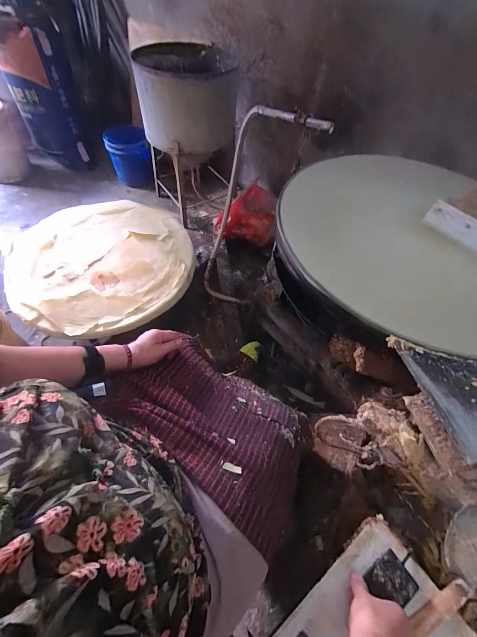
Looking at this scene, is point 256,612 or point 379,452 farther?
point 256,612

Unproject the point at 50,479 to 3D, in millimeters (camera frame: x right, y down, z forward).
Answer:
(-162, 138, 237)

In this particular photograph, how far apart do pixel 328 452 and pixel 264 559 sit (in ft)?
1.755

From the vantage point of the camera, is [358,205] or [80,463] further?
[358,205]

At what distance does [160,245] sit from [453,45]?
4.215 feet

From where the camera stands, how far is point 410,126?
1124 millimetres

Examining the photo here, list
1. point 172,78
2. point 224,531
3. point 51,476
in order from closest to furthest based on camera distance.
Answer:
point 51,476 → point 224,531 → point 172,78

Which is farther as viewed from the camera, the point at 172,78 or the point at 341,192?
the point at 172,78

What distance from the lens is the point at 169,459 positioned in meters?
0.460

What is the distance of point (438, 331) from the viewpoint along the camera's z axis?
767 millimetres

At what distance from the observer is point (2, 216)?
1753 millimetres

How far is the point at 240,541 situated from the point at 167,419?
8.97 inches

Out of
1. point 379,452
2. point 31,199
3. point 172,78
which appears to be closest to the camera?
point 379,452

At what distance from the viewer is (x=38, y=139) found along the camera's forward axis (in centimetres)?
203.4

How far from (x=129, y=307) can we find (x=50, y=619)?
91.5 centimetres

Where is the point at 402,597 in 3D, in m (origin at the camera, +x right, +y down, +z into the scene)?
(0.291, 0.494, 0.486)

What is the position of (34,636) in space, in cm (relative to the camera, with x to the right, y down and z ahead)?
(-11.1, 17.3, 14.9)

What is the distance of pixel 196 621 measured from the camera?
1.152 feet

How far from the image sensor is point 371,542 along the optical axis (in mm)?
550

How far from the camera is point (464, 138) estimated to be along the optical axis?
103.2 cm

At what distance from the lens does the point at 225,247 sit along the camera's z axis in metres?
1.501

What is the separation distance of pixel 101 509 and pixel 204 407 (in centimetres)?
35.7

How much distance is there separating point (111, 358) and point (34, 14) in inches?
86.83
